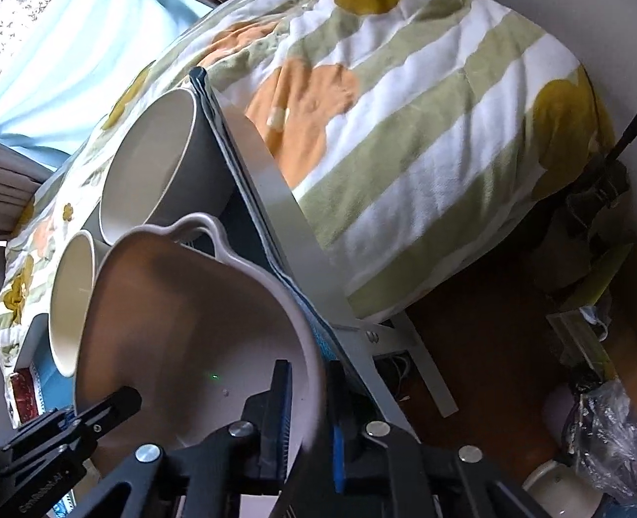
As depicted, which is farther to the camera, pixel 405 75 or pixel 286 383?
pixel 405 75

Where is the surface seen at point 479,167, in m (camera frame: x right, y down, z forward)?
(0.200, -0.118, 0.327)

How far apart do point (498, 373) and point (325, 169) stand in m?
0.69

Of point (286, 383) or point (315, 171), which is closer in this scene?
point (286, 383)

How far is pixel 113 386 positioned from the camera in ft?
0.48

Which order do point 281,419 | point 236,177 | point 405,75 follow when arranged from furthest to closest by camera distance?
point 405,75
point 236,177
point 281,419

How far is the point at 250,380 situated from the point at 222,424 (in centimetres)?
3.8

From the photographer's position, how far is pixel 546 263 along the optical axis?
606 mm

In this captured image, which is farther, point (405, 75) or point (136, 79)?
point (136, 79)

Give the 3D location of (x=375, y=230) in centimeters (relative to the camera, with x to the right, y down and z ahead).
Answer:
(6.9, -3.6, 36.2)

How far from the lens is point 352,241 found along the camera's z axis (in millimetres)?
369

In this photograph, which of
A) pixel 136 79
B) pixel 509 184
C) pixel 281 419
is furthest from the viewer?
pixel 136 79

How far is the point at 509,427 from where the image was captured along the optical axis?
608 mm

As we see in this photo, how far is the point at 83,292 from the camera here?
0.21 m

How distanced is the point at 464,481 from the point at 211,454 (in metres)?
0.06

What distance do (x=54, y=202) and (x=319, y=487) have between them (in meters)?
1.41

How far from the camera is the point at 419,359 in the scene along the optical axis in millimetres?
764

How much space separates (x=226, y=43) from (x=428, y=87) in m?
0.55

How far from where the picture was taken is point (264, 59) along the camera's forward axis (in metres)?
0.51

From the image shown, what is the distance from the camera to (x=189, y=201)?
153mm

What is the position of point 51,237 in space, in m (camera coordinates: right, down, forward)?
(-0.981, -0.119, 0.792)

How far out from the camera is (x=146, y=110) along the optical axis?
0.606 ft

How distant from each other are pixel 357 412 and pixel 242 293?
0.08 m
